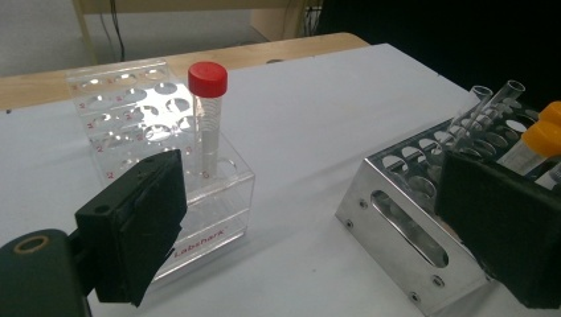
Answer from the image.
will need to grip the red screw cap at [207, 79], how wide is it
=> 0.8 inches.
From where this photo was taken, how far away is the orange cap at [543, 135]?
=> 6.3 inches.
Depth to the red screw cap at [207, 79], please.
=> 5.9 inches.
